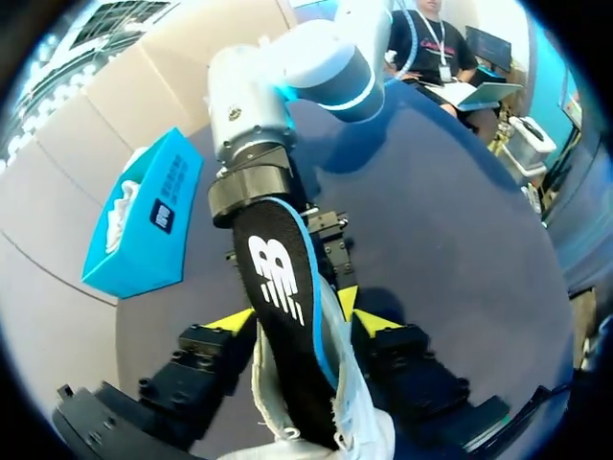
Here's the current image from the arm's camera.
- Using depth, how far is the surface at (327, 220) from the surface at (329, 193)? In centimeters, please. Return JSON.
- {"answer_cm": 13.8}
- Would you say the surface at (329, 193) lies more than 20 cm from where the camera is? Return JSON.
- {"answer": true}
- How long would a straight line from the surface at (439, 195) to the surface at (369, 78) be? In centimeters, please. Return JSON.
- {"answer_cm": 18.9}
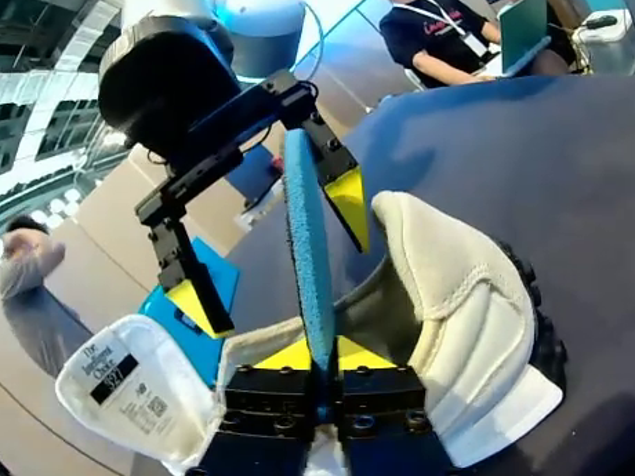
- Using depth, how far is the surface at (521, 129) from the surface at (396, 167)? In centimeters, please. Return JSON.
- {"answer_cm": 21.2}
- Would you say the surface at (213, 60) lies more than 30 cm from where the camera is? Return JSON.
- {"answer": false}
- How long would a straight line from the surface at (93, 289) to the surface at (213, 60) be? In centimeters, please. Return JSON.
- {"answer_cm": 253.8}
